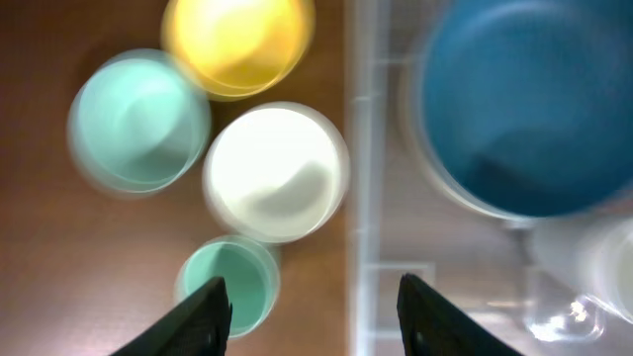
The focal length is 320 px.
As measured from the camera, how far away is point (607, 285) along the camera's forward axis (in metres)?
0.23

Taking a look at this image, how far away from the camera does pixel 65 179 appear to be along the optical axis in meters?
0.34

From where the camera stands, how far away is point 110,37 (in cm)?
33.0

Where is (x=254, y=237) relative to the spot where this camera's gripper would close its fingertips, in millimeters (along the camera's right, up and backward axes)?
(-59, -23, -212)

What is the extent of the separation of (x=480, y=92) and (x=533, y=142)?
0.223 feet

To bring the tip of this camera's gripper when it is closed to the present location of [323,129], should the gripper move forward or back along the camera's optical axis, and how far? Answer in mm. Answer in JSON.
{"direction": "forward", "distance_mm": 200}

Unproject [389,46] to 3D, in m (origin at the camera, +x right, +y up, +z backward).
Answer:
(0.071, 0.131, -0.318)

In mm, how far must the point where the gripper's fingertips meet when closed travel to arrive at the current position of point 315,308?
261

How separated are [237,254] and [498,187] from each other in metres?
0.24

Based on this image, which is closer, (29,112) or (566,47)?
(566,47)

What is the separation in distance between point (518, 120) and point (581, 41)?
0.08 meters

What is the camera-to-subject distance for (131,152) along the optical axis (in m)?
0.32

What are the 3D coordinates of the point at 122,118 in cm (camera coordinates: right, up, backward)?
(-19.3, 6.0, -31.4)

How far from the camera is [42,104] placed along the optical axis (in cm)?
33.7

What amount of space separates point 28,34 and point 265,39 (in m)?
0.25

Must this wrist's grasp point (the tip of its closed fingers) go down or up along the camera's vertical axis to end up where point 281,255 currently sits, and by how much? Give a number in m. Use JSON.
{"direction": "down", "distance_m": 0.046}

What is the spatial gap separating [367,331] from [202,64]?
0.32 meters

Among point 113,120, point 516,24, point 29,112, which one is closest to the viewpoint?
point 516,24

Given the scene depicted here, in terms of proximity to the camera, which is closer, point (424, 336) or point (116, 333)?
point (424, 336)

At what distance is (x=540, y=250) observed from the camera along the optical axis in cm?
31.5

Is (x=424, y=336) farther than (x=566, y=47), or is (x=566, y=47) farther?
(x=566, y=47)

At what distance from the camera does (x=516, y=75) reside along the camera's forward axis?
0.29 m

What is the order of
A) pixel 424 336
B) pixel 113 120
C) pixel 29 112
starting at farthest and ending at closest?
pixel 29 112
pixel 113 120
pixel 424 336

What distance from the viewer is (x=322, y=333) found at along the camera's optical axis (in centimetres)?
33.7

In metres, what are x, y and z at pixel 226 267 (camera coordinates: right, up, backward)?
(-0.082, -0.079, -0.287)

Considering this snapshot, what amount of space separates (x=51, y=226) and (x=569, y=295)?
0.55 m

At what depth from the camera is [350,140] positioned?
0.33 m
